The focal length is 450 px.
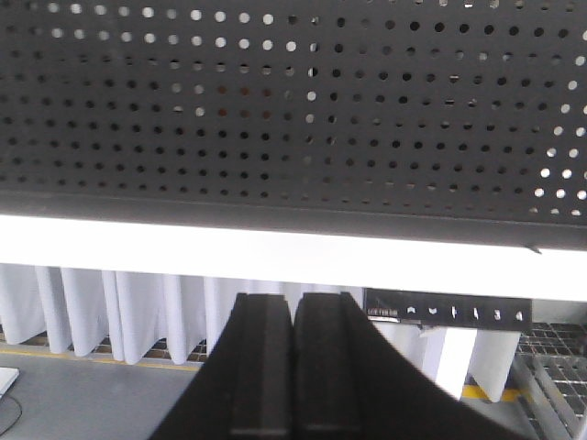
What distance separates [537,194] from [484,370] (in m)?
1.09

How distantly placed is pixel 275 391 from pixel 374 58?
0.27 m

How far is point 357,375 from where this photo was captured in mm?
79

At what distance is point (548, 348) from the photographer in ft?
4.22

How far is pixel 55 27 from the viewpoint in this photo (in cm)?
30.9

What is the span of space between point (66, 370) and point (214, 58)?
129.8 cm

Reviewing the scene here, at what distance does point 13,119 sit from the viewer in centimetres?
33.8

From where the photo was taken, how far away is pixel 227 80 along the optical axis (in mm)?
318

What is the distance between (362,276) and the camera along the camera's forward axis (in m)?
0.34

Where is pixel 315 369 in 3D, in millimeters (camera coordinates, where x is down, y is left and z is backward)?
(29, -4, -81)

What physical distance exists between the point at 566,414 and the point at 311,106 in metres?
1.11

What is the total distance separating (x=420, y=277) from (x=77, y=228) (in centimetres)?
27.1

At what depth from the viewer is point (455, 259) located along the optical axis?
1.135ft

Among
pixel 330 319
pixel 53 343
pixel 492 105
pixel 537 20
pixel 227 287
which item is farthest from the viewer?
pixel 53 343

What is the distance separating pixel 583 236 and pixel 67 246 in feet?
1.32

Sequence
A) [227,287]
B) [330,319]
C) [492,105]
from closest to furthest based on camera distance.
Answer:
[330,319]
[492,105]
[227,287]

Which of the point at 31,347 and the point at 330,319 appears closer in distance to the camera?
the point at 330,319

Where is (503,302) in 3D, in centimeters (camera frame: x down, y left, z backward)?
(7.3, -15.9, -34.5)

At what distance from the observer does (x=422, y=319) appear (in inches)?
13.66

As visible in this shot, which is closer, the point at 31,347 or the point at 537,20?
the point at 537,20

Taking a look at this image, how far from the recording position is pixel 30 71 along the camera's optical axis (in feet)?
1.06

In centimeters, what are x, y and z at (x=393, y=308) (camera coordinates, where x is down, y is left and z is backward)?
(7.9, -7.8, -34.8)
